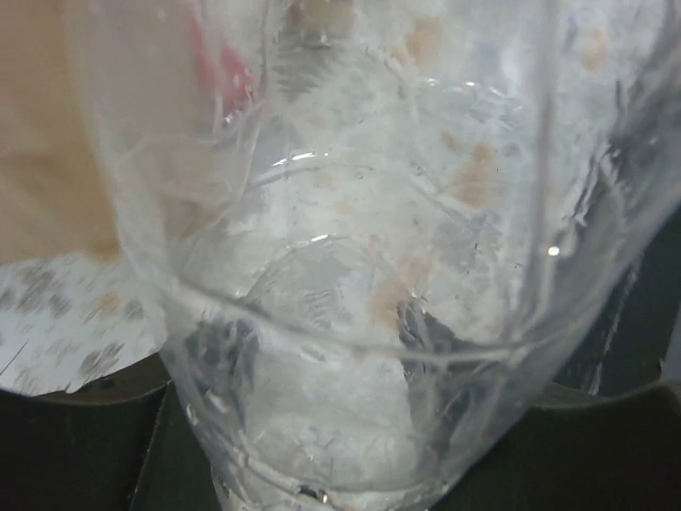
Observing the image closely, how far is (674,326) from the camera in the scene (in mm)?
391

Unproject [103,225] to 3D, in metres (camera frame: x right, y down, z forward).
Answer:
(-0.164, -0.025, 0.297)

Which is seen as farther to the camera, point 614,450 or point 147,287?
point 147,287

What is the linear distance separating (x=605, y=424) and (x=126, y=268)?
341 mm

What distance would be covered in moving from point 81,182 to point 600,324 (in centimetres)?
43.2

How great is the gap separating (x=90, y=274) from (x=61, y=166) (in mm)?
123

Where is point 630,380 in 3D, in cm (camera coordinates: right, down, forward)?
(26.5, 10.7, 36.6)

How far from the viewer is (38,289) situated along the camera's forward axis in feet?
1.03

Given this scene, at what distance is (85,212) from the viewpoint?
275mm

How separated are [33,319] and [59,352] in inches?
1.27

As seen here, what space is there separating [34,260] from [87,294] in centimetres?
5.0

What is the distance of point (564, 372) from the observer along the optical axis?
360 mm

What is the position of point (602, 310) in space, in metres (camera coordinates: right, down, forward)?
(0.253, 0.048, 0.386)

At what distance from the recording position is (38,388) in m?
0.29

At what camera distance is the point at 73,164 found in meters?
0.23

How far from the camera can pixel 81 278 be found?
320mm

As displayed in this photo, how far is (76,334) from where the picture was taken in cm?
30.7

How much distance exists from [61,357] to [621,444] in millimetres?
348

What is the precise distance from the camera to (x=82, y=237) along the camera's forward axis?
307 mm
